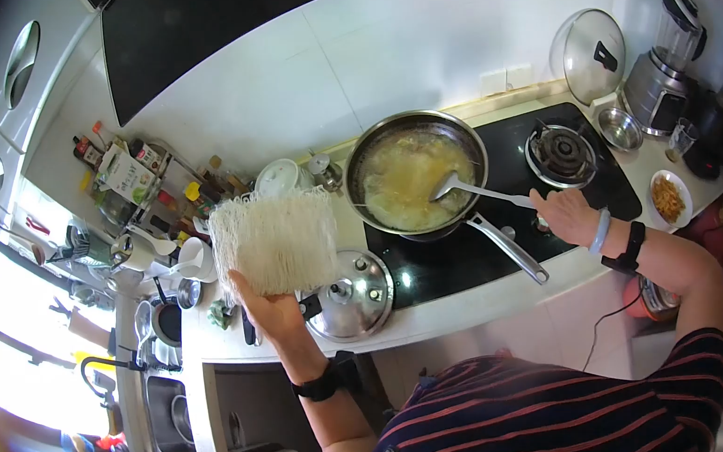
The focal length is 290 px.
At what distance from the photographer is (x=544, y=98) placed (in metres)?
0.69

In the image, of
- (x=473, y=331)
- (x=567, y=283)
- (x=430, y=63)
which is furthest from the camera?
(x=473, y=331)

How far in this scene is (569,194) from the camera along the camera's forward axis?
1.163ft

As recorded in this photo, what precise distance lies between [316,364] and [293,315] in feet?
0.25

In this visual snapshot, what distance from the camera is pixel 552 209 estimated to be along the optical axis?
37.7cm

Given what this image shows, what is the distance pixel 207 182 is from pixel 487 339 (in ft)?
4.06

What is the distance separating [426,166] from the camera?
2.153ft

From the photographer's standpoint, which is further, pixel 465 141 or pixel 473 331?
pixel 473 331

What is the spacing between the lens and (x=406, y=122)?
688 millimetres

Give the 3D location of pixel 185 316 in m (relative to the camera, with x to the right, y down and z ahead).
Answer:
(-0.610, 0.324, 0.826)

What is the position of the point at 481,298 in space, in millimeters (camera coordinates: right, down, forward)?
(262, 165, 584)

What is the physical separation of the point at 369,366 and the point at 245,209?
1.17 meters

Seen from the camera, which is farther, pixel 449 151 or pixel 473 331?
pixel 473 331

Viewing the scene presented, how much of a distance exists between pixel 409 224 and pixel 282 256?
12.16 inches

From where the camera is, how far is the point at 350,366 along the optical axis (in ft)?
1.22

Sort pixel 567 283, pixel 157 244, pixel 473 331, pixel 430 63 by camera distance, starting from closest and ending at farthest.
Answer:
pixel 567 283
pixel 430 63
pixel 157 244
pixel 473 331

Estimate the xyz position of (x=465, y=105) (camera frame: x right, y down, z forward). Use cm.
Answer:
(30.0, -34.9, 74.4)

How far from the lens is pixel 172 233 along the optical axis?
0.80 meters

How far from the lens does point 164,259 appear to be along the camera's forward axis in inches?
32.09

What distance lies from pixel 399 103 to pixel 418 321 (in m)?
0.57

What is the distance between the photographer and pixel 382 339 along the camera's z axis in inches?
24.61

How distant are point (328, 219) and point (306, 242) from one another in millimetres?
50

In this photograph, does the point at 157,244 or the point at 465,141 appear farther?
the point at 157,244
